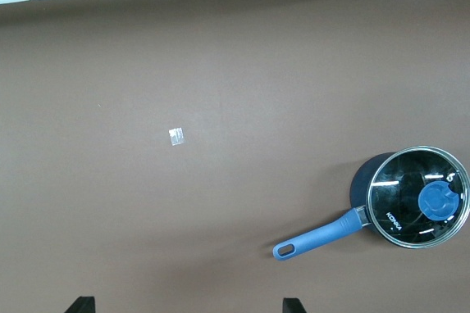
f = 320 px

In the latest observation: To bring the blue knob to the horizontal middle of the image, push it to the left.
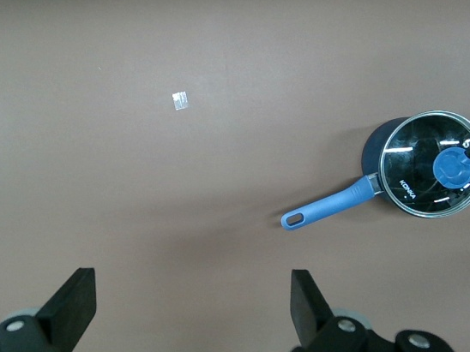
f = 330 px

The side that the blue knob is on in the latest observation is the right.
